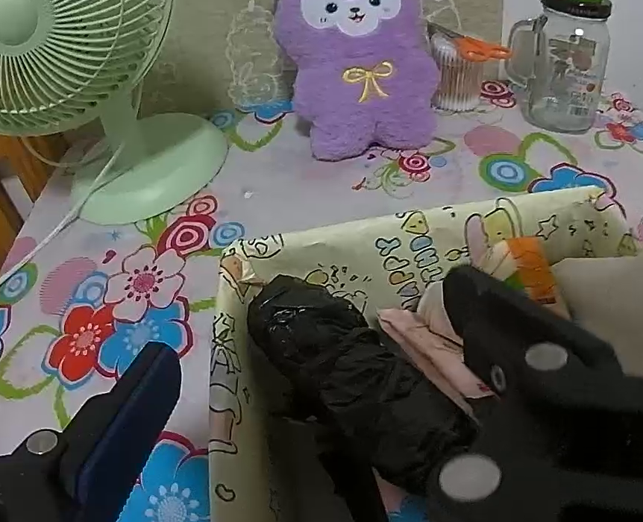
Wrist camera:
Seen from the camera, which is farther off, the green desk fan seen at x=40, y=13 or the purple plush seen at x=357, y=51? Tell me briefly. I think the purple plush.
How far does the spot at x=406, y=277 lie from the point of view of this shot? No need to be exact. Tell me briefly. Approximately 23 cm.
Is the spot at x=295, y=147 less than 20 cm from the camera? no
Report the depth value at the spot at x=423, y=411. No need to be exact. Tell me briefly. It's about 15 cm away.
Is the spot at x=499, y=267 more remote from the camera than the spot at x=397, y=71? no
Compute the depth of the spot at x=598, y=236 in camera coordinates. No need to be exact. Tell me briefly. The depth is 21 cm.
